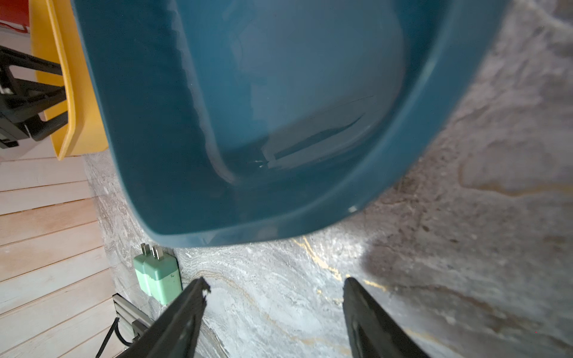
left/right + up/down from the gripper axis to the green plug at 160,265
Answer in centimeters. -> To line the gripper up with the green plug at 160,265 in its own frame, it should move 14.1 centimeters left and 10.8 centimeters down.
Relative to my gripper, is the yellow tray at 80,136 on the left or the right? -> Easy: left.
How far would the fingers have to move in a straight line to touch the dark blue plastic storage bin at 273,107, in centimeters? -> 9.5 centimeters in a straight line.
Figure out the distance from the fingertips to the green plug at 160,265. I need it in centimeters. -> 20.7 centimeters from the fingertips.
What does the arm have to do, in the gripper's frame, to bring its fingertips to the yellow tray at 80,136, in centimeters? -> The gripper should go 22.0 centimeters left, 2.6 centimeters up and 15.4 centimeters forward.
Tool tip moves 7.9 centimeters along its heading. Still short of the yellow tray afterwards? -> Yes
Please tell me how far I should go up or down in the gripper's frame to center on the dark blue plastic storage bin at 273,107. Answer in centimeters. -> The gripper should go 6.8 centimeters up.
